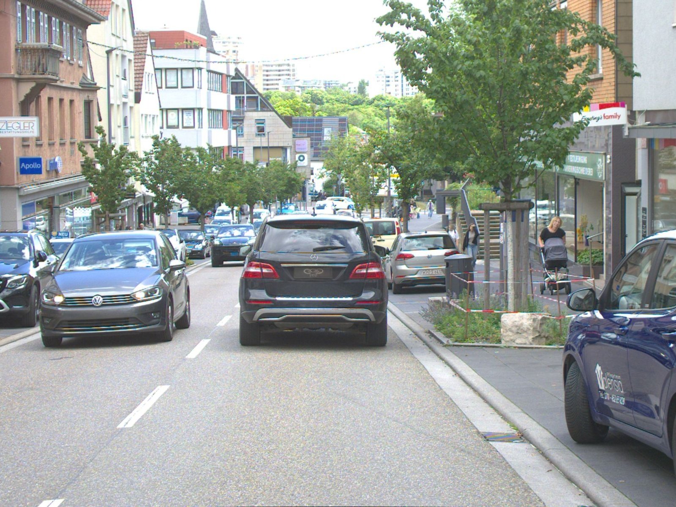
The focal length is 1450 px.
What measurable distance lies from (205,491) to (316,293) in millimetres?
9397

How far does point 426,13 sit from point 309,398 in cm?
825

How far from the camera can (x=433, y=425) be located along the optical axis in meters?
11.3

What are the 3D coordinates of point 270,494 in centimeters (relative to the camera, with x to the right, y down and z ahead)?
(-38, 136, 820)

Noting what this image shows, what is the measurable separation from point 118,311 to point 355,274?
12.1ft

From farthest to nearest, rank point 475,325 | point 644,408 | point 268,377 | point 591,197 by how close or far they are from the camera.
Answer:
point 591,197
point 475,325
point 268,377
point 644,408

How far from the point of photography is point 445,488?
27.9 ft

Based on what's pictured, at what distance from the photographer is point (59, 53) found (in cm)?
4643

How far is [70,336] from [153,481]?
11.6 metres

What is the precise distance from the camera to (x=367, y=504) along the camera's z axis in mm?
7981

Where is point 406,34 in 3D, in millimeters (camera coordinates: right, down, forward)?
(968, -3089, 20536)

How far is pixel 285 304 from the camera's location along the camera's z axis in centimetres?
1726

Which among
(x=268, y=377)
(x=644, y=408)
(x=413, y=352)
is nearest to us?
(x=644, y=408)

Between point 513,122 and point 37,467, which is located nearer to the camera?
point 37,467

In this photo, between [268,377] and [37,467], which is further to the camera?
[268,377]

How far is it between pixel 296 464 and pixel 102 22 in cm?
5375

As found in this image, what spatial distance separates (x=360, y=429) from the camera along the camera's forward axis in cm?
1101

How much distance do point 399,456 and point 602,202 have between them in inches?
1097

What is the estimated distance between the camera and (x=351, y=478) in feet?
28.8

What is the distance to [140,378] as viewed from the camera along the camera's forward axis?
1481 cm

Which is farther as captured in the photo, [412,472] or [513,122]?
[513,122]

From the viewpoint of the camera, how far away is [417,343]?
1938 cm

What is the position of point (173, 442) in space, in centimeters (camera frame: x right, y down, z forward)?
(-116, 133, 1025)
